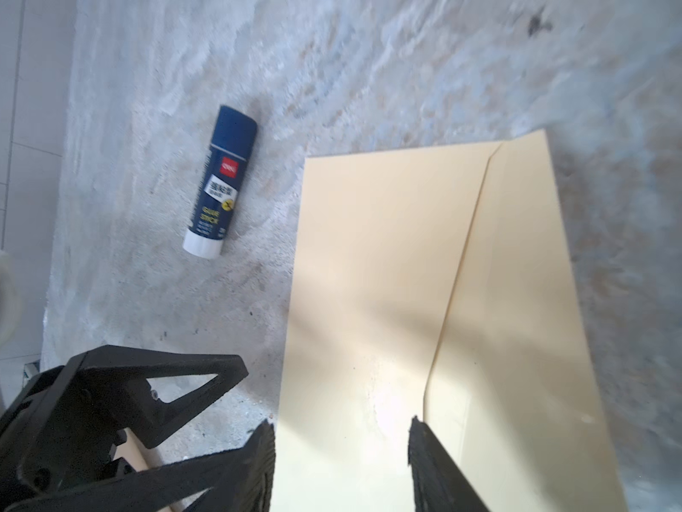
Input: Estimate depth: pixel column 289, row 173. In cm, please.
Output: Maybe 19.3cm.
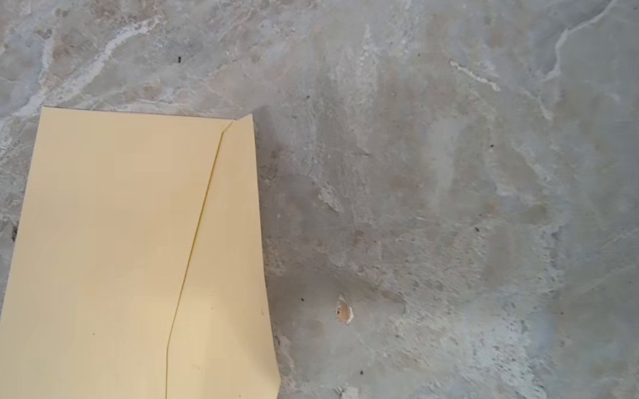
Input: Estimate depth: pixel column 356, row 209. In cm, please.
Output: Maybe 19.6cm.
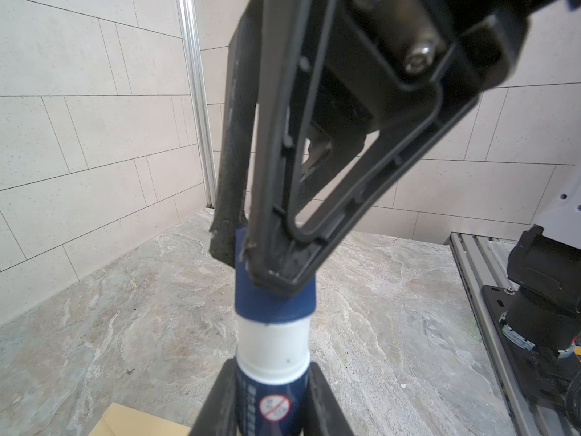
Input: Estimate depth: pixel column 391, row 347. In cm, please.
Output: Maybe 35.1cm.
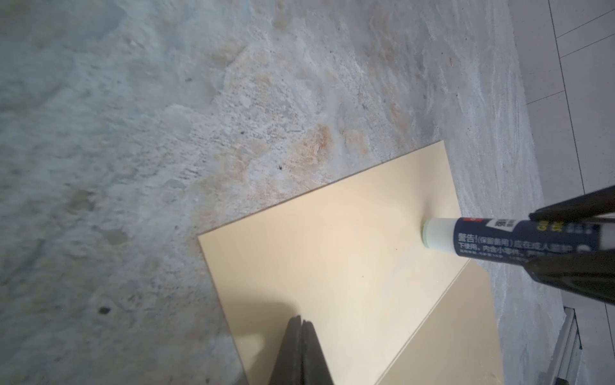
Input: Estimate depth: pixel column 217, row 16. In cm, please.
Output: Maybe 9.5cm.
